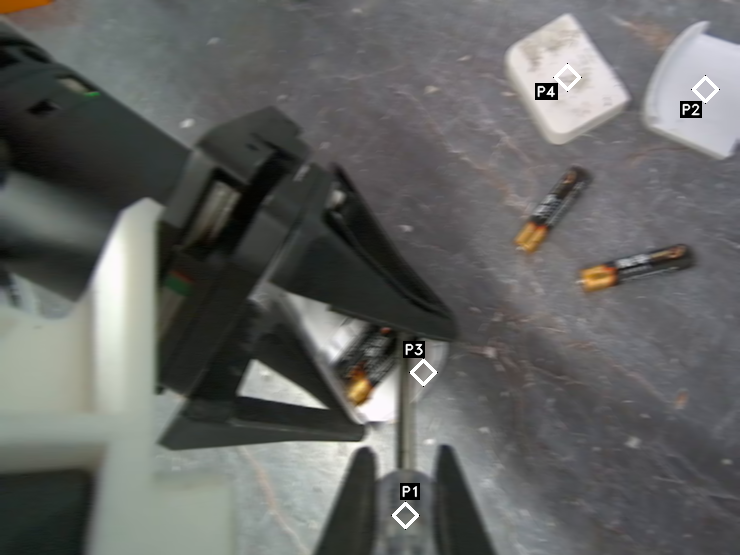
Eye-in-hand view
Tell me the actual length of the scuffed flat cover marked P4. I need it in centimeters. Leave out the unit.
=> 5.6
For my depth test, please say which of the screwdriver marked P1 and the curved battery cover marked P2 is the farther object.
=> curved battery cover
